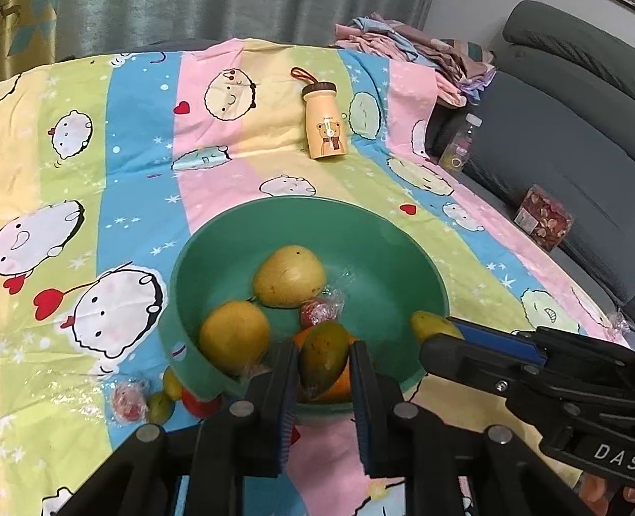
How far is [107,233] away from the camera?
31.9 centimetres

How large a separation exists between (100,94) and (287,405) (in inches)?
20.65

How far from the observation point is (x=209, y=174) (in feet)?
1.454

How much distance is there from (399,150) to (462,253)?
14.87 inches

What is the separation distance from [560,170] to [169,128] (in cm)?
81.5

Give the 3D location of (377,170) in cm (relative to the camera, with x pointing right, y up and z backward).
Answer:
(11.2, 16.4, -56.0)

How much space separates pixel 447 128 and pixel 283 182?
540 millimetres

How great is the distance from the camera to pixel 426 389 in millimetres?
239

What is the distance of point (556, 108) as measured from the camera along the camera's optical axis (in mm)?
584

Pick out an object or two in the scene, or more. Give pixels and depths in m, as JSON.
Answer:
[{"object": "bowl", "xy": [433, 291], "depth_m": 0.239}]

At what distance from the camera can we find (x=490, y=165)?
660mm

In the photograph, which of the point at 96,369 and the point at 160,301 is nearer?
the point at 96,369

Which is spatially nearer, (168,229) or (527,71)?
(168,229)

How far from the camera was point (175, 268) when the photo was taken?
0.205 meters

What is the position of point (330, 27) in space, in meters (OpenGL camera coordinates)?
(0.041, 0.851, -0.910)

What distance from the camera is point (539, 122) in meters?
0.594

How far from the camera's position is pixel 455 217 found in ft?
1.660
